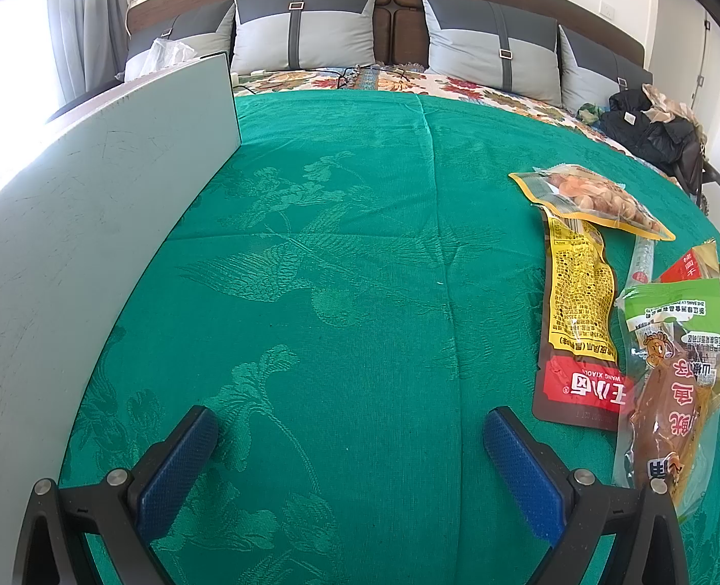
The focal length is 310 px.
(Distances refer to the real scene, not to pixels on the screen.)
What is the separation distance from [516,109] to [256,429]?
95.8 cm

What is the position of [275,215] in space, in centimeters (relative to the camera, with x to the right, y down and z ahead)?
(-5.3, -4.9, 18.9)

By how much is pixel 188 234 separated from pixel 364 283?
0.391 feet

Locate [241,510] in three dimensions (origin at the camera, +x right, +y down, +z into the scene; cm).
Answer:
(-4.1, 7.5, 8.4)

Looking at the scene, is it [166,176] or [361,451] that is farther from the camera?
[166,176]

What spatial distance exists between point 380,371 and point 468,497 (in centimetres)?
6.0

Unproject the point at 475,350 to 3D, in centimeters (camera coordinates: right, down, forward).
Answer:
(5.1, 2.5, 13.0)

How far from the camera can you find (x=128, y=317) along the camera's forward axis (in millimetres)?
135

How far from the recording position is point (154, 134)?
14.2 centimetres

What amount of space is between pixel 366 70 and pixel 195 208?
974 mm

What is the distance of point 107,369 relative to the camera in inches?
4.51

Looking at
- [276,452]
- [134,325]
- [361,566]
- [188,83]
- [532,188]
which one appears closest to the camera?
[361,566]

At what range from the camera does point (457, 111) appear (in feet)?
1.191

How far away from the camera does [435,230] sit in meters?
0.182

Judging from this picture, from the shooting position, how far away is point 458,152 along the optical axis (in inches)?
10.32

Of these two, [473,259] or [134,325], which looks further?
[473,259]

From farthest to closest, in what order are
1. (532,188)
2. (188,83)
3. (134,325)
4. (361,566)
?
(532,188), (188,83), (134,325), (361,566)

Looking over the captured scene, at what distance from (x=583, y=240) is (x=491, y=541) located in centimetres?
17.8

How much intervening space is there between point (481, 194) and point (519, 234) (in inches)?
1.83

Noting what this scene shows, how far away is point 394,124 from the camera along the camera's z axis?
0.302m

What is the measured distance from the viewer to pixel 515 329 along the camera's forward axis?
0.448 feet

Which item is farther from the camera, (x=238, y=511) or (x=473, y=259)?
(x=473, y=259)

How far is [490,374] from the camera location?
0.121 meters
